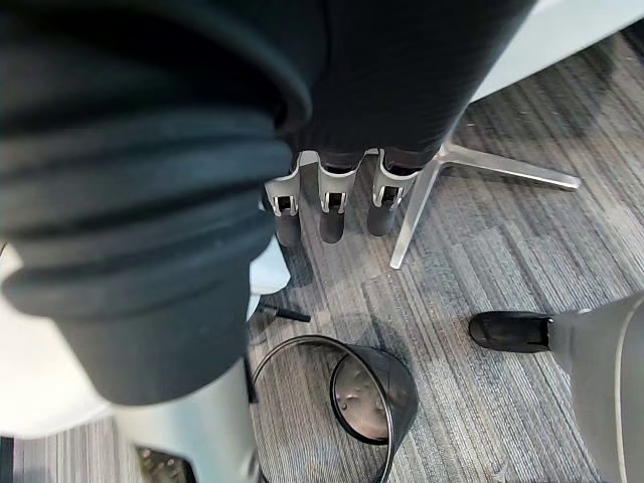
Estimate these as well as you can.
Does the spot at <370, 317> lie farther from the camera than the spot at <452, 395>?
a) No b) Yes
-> b
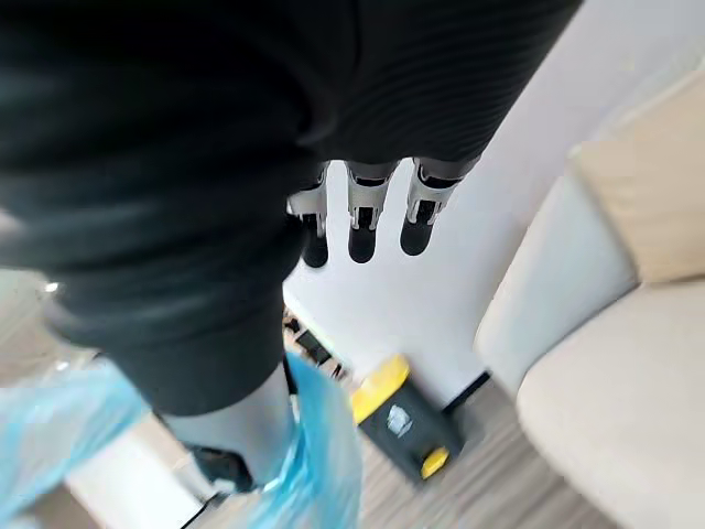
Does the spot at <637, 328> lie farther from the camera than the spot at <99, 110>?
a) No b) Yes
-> b
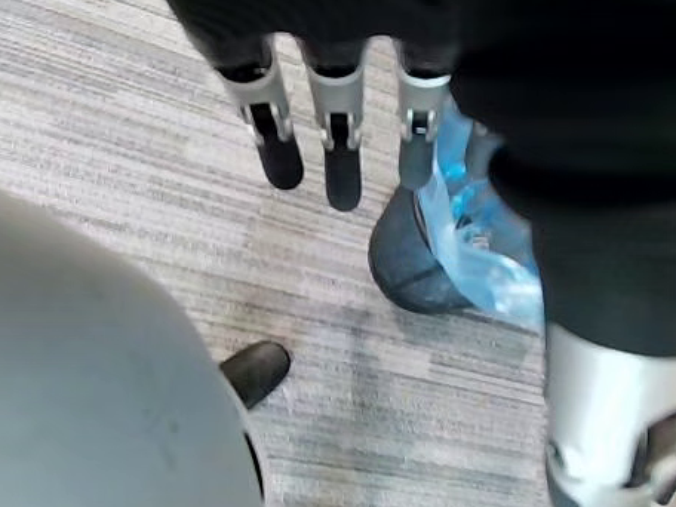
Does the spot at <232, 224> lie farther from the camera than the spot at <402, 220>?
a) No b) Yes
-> b
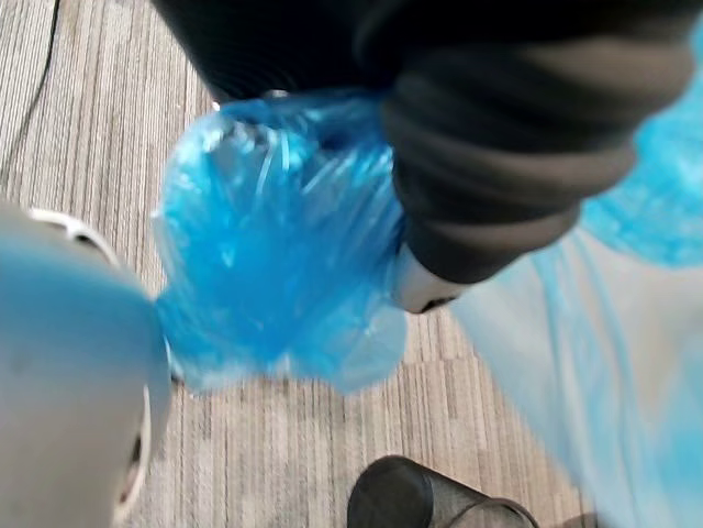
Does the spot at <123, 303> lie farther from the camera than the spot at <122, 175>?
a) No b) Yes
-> a
